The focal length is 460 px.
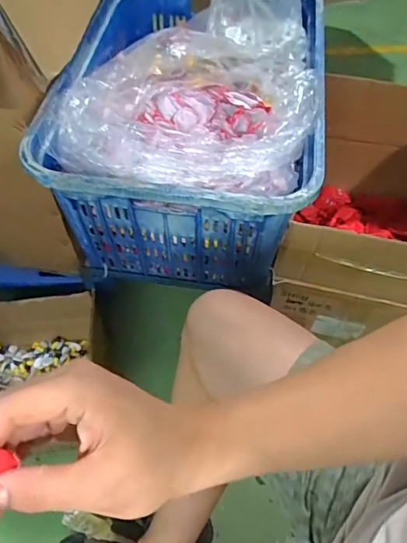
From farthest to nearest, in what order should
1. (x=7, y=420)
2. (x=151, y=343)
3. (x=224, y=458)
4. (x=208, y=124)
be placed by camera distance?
(x=151, y=343), (x=208, y=124), (x=224, y=458), (x=7, y=420)

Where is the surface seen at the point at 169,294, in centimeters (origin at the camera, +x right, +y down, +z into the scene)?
(-8.1, 5.2, 108.4)

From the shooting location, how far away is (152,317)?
3.681ft

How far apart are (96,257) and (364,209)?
717 millimetres

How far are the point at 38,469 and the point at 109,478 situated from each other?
0.114ft

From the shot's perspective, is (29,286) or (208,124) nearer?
(208,124)

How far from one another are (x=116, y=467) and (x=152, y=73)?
0.60m

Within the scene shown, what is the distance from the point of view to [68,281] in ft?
3.51

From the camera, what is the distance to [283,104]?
2.164ft

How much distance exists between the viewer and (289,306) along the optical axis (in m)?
0.99

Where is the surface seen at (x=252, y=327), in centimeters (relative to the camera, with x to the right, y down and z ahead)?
(6.1, 6.9, 58.3)

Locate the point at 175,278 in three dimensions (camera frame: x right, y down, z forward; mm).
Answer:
(-54, 13, 882)

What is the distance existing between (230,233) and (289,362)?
9.65 inches

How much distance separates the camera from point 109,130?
0.59 metres

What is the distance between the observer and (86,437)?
0.796 feet

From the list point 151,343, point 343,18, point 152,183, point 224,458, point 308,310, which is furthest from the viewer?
point 343,18

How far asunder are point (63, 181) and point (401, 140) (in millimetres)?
870

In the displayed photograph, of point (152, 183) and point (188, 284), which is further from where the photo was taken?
point (188, 284)

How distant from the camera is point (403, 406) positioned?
11.90 inches

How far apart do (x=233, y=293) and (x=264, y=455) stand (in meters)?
0.36

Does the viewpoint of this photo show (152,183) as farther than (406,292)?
No

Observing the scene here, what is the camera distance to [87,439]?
243mm

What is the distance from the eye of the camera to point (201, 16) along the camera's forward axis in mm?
975
